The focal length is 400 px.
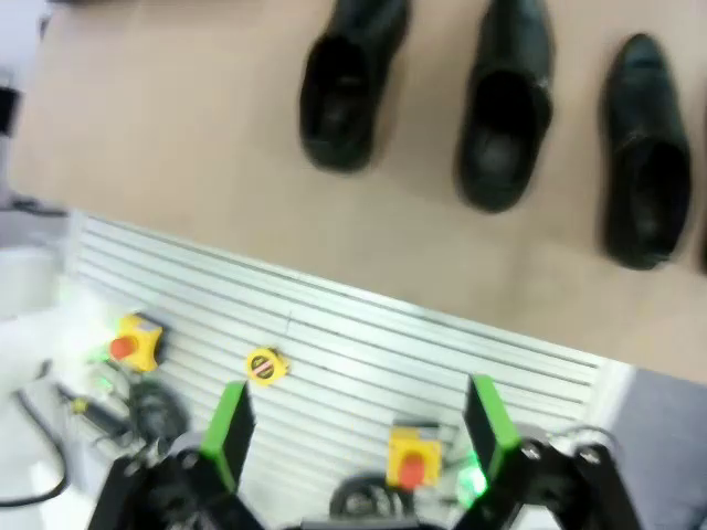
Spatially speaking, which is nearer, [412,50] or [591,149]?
[591,149]

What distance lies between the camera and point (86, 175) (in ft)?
1.629

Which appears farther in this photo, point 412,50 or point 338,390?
point 338,390

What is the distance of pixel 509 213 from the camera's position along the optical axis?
1.277 feet

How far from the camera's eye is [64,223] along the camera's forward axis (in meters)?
1.626

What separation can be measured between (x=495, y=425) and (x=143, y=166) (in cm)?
52.3

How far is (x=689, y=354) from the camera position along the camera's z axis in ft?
1.169

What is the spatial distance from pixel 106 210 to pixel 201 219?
0.172 m

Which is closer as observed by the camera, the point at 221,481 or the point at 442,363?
the point at 221,481

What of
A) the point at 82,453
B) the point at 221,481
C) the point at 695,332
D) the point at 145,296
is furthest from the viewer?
the point at 82,453

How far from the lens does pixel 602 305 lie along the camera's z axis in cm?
37.8

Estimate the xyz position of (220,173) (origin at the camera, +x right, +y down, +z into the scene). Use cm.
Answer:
(-15.8, -11.5, 45.0)

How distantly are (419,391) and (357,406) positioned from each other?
99 millimetres

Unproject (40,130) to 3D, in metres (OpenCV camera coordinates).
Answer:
(-0.545, -0.244, 0.514)

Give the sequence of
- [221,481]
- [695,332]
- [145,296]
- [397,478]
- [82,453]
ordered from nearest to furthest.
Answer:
[221,481], [695,332], [397,478], [145,296], [82,453]

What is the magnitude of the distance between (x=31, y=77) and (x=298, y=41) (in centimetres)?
56.3

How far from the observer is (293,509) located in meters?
0.647

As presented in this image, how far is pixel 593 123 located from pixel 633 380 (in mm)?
1238

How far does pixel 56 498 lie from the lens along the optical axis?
669mm

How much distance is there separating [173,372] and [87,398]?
0.879 ft

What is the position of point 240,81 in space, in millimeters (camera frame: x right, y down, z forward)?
(-136, -228, 433)

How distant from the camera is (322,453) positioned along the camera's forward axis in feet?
2.028

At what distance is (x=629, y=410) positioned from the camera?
46.41 inches
